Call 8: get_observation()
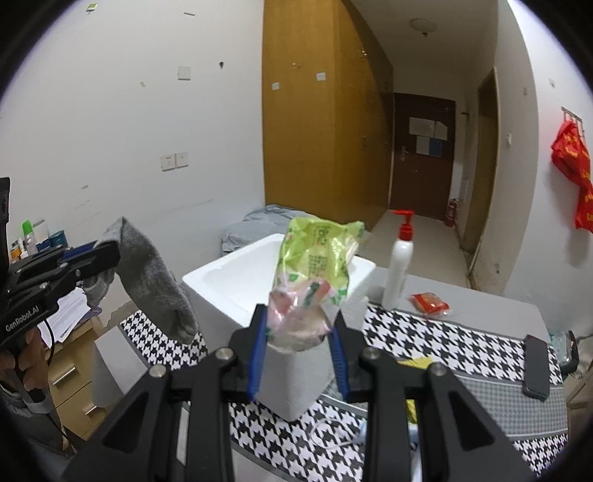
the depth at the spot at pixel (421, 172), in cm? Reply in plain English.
Roughly 314.8 cm from the viewpoint.
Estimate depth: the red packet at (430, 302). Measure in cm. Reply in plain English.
40.1 cm, roughly.
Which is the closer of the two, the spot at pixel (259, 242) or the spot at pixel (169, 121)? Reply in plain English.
That's the spot at pixel (259, 242).
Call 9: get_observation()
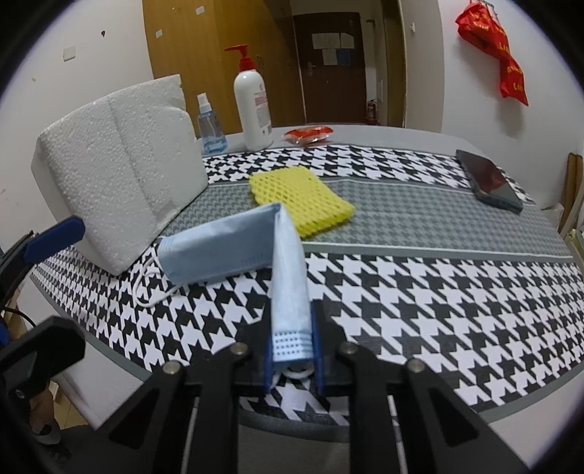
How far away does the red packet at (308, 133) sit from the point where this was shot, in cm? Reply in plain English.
I'd estimate 33.0 cm.
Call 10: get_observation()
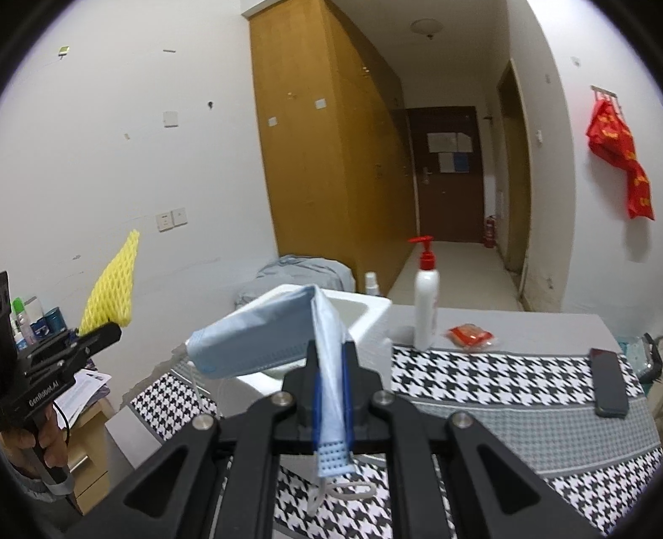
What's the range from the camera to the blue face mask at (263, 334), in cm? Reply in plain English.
13.6 cm or so.
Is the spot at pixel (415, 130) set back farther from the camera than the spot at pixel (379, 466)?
Yes
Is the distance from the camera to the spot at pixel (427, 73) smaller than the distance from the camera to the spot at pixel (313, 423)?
No
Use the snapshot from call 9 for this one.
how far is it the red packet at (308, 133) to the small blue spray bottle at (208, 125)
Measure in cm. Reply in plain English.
Approximately 19.8 cm.
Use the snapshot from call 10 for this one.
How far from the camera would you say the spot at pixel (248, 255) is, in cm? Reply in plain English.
Somewhere near 157.0 cm.
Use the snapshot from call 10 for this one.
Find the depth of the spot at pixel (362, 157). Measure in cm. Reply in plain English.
165.6 cm, roughly.
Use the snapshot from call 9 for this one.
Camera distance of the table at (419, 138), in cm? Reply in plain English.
Estimated at 35.4 cm.
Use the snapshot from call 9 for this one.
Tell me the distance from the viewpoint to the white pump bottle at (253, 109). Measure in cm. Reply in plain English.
I'd say 30.6 cm.
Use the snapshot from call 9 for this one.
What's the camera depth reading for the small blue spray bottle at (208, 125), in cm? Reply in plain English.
That's 36.4 cm.
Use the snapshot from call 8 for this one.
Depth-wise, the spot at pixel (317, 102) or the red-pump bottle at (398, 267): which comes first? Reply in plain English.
It looks like the red-pump bottle at (398, 267) is nearer.
